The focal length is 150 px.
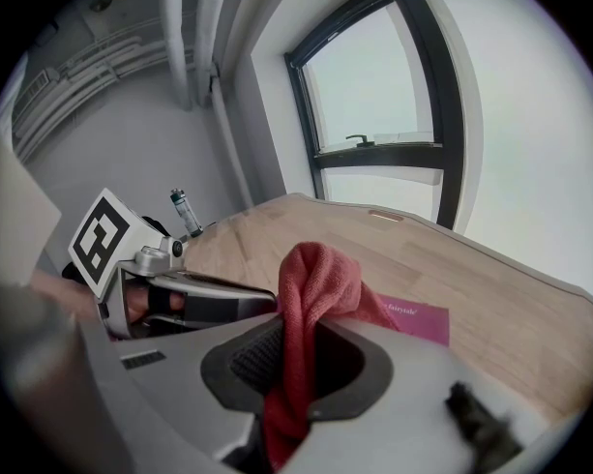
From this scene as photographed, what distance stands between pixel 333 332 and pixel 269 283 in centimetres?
21.0

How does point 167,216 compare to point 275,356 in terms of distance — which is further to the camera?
point 167,216

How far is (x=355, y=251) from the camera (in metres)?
0.285

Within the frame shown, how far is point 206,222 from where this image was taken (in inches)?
70.52

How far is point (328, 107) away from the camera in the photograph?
31.04 inches

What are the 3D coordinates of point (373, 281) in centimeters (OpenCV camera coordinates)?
(12.3, 7.0, 21.1)

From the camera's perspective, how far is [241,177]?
4.713ft

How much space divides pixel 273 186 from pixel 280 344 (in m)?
1.306

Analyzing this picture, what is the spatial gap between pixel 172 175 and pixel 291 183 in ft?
5.112

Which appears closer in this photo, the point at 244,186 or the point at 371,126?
the point at 371,126

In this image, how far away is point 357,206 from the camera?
49.5cm

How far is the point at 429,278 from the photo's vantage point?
17.8 cm

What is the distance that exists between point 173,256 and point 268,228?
38.6 centimetres

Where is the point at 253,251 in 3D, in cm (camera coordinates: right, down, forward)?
(-11.7, 4.1, 39.1)

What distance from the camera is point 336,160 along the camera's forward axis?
2.974 feet

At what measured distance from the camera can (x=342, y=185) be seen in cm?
101.3

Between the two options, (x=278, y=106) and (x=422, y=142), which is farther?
(x=278, y=106)

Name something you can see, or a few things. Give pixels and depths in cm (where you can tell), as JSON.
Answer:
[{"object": "cloth", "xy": [302, 313], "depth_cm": 8.9}, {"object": "window", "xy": [394, 101]}]
